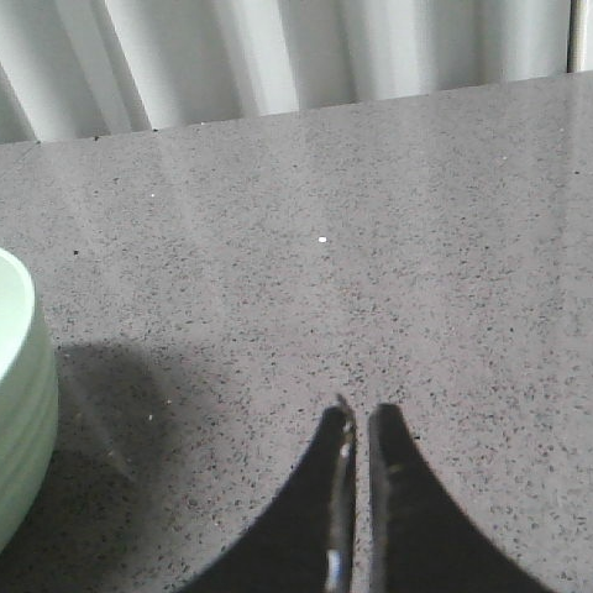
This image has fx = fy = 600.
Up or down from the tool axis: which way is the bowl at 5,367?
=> down
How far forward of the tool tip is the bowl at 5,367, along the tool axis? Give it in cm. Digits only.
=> 8.2
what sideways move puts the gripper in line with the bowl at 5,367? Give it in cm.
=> left by 11.5
